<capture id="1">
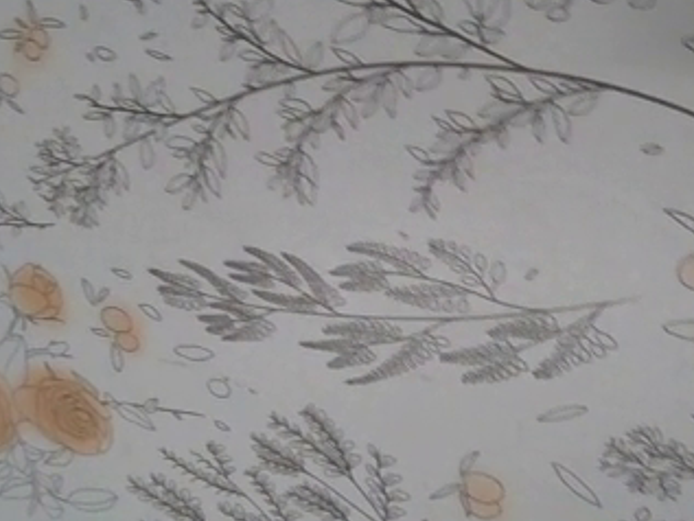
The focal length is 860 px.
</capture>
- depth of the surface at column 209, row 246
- about 200 millimetres
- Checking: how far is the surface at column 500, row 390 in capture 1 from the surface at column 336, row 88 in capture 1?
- about 74 millimetres
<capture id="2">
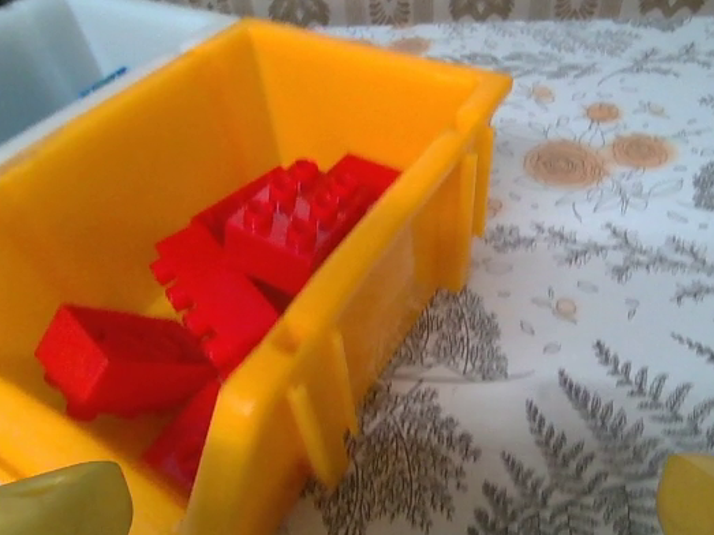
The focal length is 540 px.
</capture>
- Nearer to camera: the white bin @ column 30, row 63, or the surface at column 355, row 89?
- the surface at column 355, row 89
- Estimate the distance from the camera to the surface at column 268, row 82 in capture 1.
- about 176 millimetres
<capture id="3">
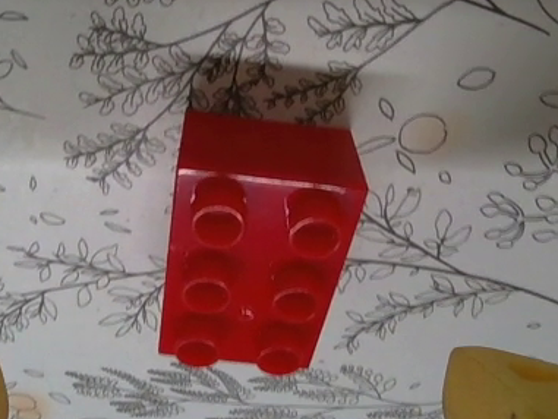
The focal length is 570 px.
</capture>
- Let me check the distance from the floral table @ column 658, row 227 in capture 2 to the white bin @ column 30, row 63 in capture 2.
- about 306 millimetres
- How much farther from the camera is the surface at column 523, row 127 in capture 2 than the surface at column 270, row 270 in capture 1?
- 95 millimetres
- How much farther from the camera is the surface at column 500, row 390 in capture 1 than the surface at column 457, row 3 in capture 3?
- 92 millimetres
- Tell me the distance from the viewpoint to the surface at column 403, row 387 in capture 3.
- about 161 millimetres
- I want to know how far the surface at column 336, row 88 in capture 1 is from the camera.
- about 171 millimetres
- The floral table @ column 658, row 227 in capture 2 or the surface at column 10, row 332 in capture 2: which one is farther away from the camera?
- the floral table @ column 658, row 227 in capture 2
